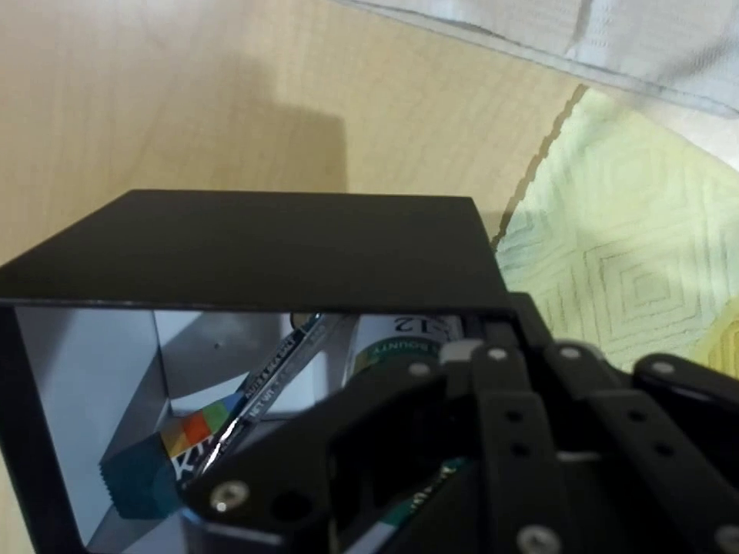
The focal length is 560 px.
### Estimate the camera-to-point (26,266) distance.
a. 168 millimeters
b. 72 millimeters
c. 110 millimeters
a

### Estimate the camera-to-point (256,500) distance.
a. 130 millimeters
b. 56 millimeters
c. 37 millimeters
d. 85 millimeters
d

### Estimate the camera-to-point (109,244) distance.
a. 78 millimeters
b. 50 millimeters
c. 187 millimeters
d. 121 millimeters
c

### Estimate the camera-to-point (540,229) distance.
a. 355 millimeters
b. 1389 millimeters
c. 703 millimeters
a

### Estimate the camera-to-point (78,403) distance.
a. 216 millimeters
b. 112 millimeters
a

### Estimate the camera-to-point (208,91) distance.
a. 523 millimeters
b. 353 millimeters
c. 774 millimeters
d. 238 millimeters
b

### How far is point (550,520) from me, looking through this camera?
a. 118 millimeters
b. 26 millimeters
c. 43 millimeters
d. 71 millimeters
d

